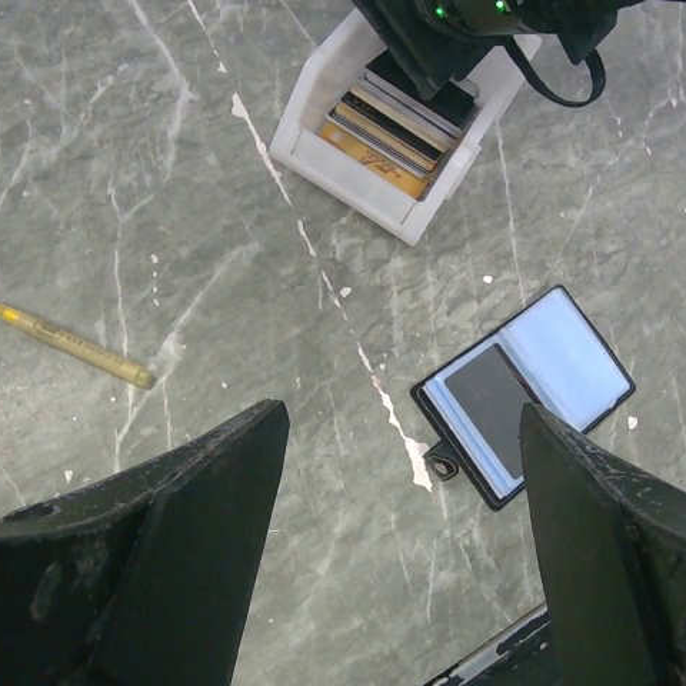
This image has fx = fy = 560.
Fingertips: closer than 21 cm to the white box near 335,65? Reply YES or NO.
NO
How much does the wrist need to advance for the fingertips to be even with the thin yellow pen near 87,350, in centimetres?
13.2
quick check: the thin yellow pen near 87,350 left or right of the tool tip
left
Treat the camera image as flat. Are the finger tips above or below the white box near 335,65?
below
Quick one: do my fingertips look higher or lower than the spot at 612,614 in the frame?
higher
